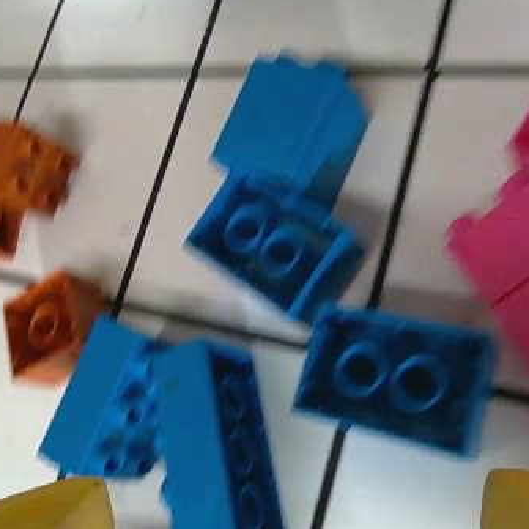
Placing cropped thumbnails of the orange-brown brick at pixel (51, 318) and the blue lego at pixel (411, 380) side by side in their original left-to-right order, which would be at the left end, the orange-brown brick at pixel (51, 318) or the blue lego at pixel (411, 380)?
The orange-brown brick.
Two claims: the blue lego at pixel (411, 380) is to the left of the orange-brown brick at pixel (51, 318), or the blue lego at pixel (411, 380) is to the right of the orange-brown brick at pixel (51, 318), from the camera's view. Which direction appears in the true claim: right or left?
Right.
